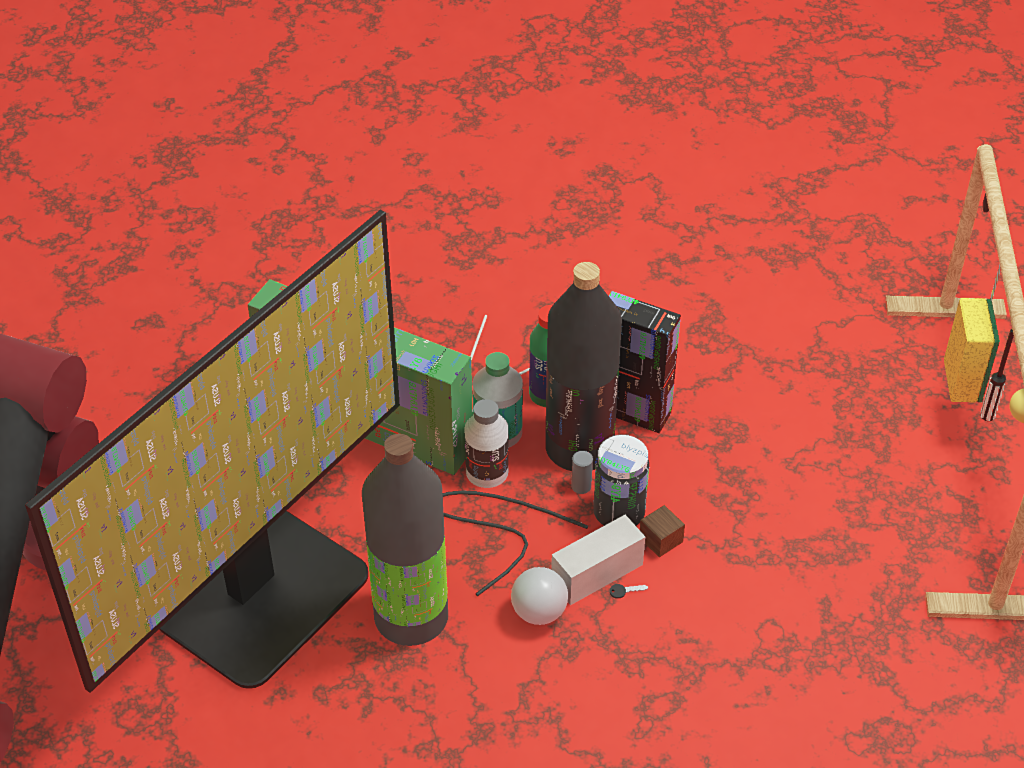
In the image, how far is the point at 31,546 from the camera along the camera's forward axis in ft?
7.066

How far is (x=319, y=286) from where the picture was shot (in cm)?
191.9

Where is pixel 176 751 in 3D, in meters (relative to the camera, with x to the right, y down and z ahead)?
(-0.374, 0.409, 2.006)

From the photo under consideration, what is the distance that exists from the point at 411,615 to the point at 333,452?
8.46 inches

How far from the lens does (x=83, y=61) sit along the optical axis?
111.71 inches

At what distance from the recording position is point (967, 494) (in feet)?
7.378

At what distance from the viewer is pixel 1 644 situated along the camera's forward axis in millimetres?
1931

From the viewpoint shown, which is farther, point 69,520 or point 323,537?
point 323,537

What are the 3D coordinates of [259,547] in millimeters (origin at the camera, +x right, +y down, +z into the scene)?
(-294, 190, 2094)

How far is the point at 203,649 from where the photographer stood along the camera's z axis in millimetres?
2084

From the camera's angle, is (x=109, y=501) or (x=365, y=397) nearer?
(x=109, y=501)

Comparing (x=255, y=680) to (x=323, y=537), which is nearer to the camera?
(x=255, y=680)

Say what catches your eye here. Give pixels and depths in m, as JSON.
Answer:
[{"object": "ball", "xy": [539, 595], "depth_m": 2.073}, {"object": "box", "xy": [646, 362], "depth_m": 2.233}]

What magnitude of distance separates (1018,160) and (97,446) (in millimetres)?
1536

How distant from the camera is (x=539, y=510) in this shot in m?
2.230

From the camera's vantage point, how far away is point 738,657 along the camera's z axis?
6.849 feet

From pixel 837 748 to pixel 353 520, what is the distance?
2.113 feet

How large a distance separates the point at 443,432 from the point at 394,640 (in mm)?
273
